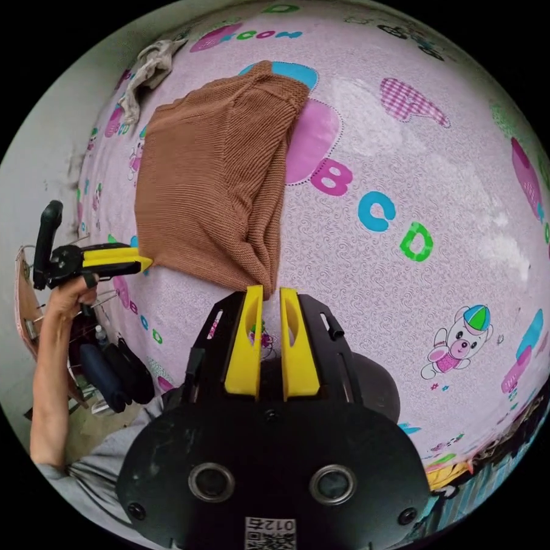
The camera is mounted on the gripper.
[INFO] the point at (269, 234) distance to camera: 132 millimeters
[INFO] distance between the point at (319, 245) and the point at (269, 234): 39 millimeters
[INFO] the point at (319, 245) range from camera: 122 millimeters
